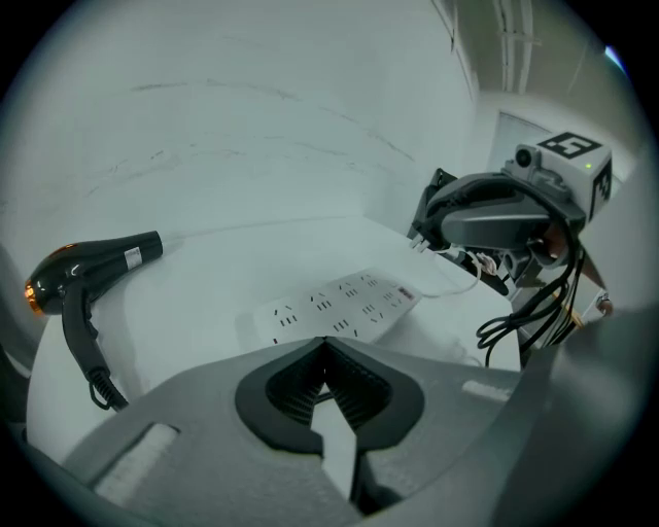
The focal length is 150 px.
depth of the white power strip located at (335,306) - 165 mm
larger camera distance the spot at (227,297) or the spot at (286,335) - The spot at (227,297)
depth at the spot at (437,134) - 672 mm
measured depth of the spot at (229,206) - 300 mm
